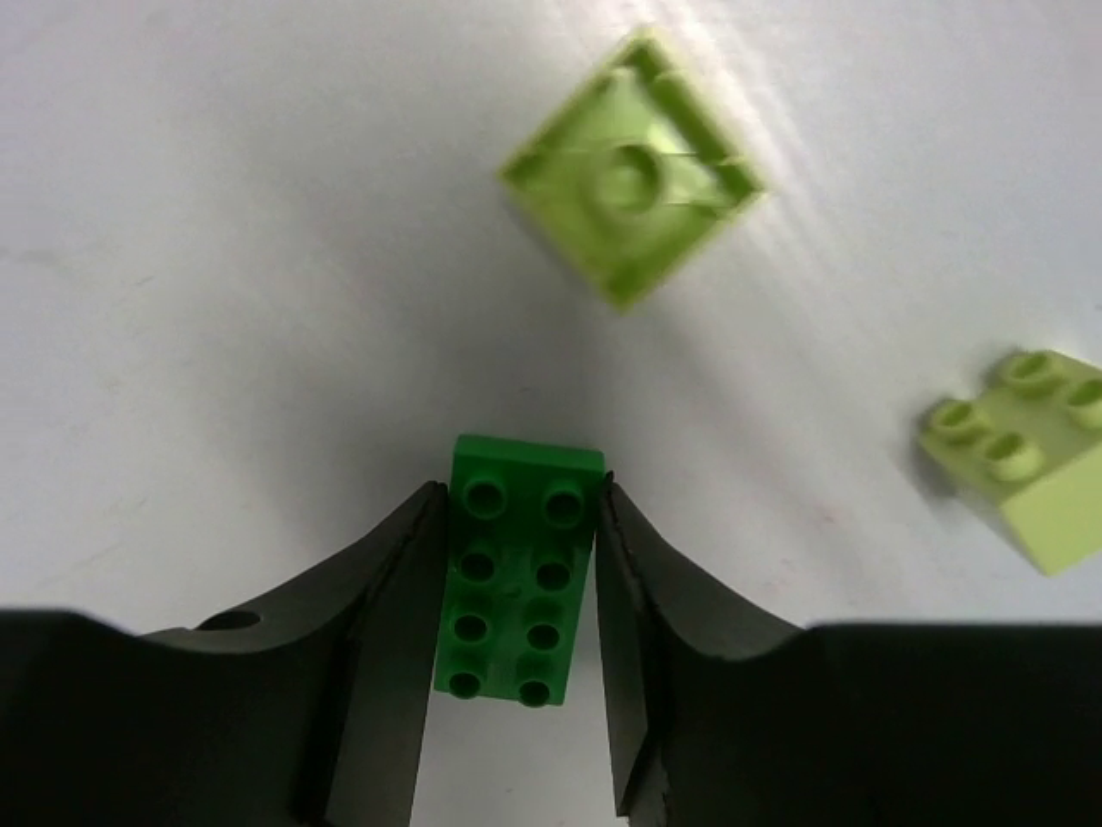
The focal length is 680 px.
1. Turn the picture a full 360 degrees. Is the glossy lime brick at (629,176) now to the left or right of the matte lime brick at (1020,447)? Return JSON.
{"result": "left"}
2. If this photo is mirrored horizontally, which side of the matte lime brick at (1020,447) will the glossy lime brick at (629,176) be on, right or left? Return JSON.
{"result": "right"}
